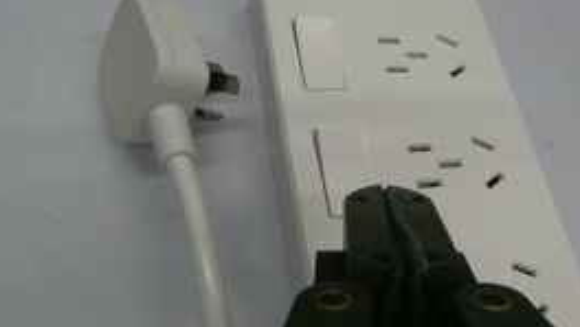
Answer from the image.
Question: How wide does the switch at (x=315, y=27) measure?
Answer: 0.5 in

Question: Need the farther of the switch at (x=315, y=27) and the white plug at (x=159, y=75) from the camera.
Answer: The switch

